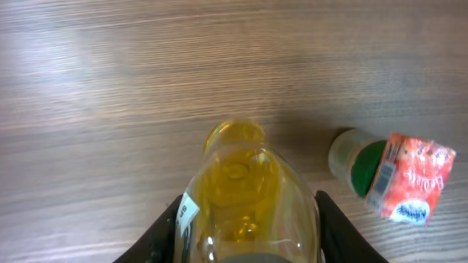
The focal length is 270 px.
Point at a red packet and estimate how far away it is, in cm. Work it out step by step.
Location: (416, 163)
Edge pixels: (394, 220), (425, 140)
Span in the image = sqrt((425 - 394)^2 + (220 - 140)^2) = 86 px
Physical span ≈ 7.4 cm
Depth = focal length * physical span / span in the image = 270 * 7.4 / 86 = 23.2 cm
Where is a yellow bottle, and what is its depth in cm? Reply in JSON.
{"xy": [248, 216], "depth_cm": 6.6}
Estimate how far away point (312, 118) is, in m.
0.327
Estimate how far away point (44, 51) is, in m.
0.275
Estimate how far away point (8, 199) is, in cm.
29.1
